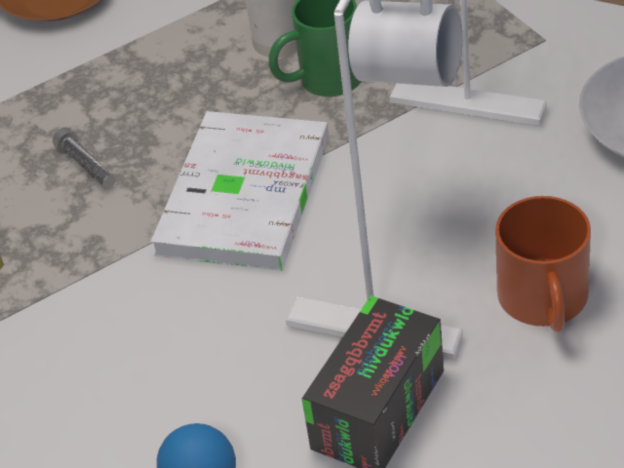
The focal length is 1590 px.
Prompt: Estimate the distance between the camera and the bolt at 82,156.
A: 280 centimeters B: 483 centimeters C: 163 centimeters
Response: C: 163 centimeters

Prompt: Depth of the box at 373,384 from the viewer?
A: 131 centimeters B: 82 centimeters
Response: A: 131 centimeters

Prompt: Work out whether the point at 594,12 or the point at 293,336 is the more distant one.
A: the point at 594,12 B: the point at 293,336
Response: A: the point at 594,12

